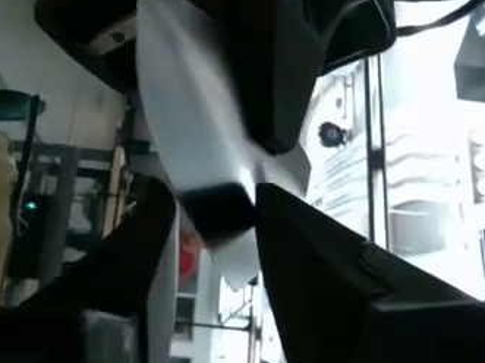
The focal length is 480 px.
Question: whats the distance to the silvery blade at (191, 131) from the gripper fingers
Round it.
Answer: about 2 cm

